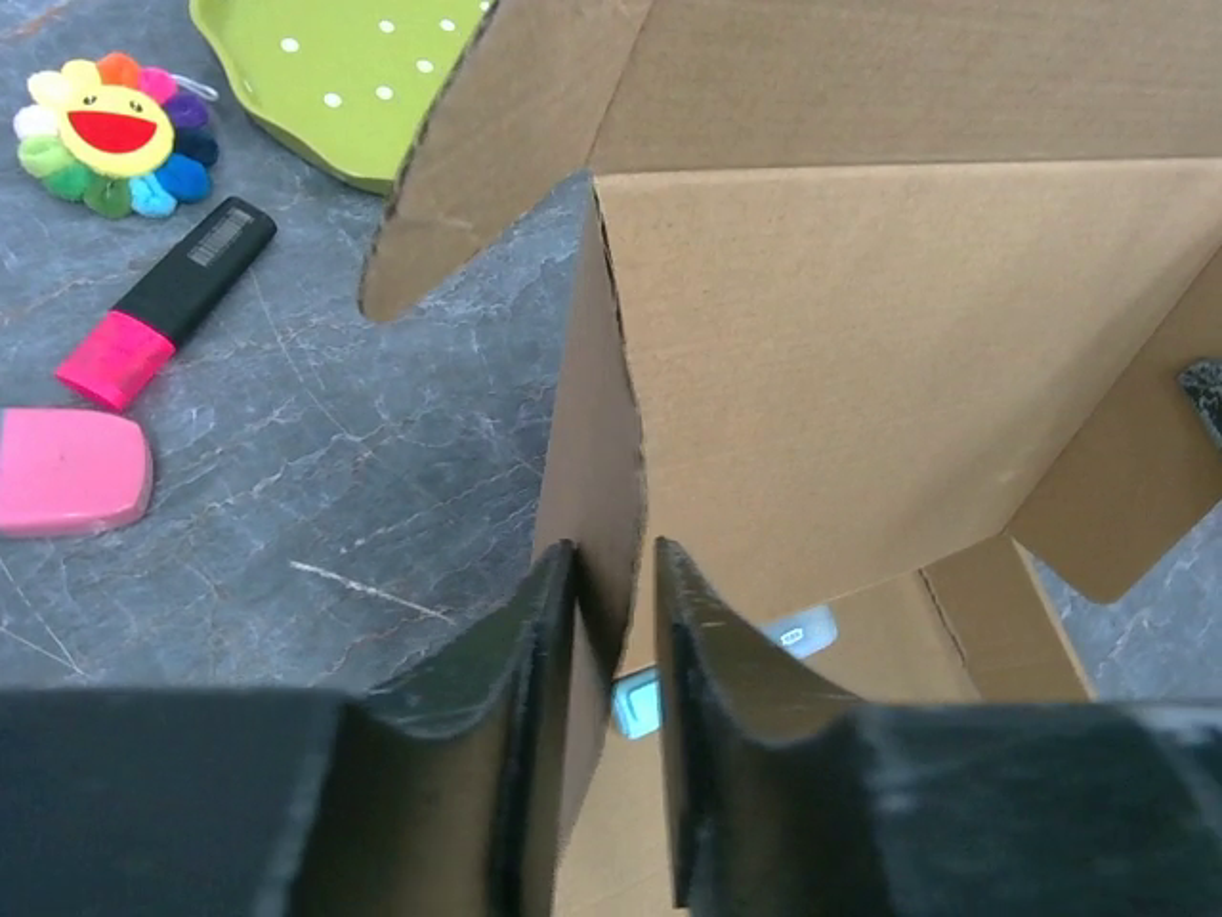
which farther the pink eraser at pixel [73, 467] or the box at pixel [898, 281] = pink eraser
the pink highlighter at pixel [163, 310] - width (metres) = 0.03
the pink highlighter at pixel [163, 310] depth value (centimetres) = 29
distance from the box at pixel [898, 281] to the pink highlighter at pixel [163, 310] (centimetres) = 27
